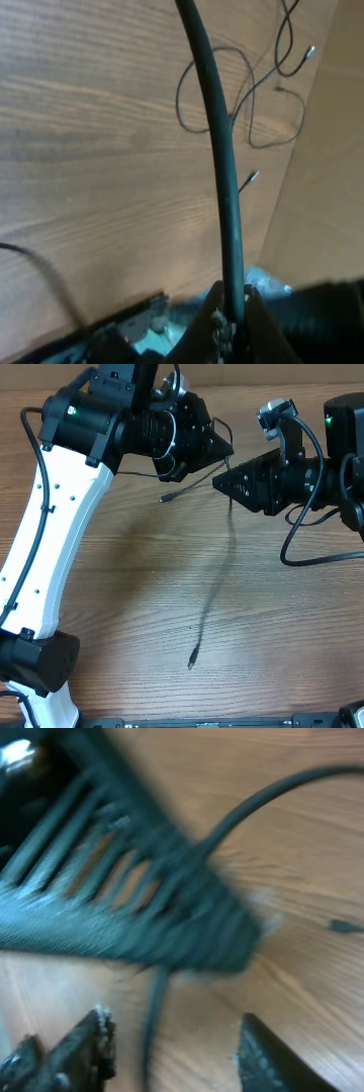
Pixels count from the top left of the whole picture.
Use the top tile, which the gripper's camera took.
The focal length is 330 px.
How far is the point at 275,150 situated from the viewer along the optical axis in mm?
799

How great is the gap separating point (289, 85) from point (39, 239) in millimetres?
594

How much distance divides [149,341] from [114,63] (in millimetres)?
495

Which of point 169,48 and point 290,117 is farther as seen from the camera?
point 290,117

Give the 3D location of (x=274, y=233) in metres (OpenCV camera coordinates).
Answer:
(0.269, 0.149, 0.927)

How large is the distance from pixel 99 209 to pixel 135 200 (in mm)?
61

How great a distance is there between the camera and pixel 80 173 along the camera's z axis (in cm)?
44.4

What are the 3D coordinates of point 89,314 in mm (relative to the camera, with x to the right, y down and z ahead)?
(-142, 207, 545)

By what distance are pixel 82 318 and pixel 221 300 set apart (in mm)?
519

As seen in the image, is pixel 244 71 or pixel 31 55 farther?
pixel 244 71

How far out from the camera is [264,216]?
2.908 ft

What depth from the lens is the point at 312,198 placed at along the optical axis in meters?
0.840

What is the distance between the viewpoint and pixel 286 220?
0.899 metres

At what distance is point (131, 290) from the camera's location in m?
0.599

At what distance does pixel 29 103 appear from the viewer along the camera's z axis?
1.222 feet

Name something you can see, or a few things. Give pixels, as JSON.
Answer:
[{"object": "cable", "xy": [221, 161]}]

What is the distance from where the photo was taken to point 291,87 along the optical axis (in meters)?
0.745

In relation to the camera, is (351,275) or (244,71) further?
(351,275)
